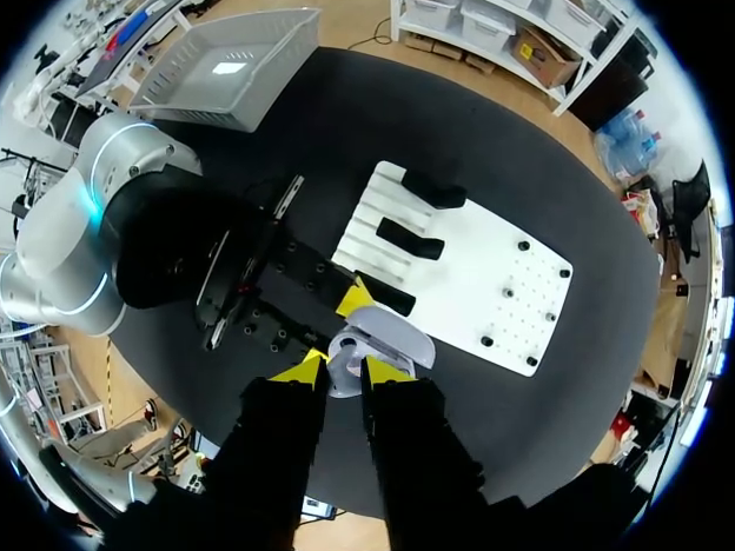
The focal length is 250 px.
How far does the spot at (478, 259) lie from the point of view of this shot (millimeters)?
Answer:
262
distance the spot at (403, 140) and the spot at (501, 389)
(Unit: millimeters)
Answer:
338
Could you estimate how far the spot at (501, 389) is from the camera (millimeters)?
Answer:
263
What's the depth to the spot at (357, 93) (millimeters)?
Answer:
280
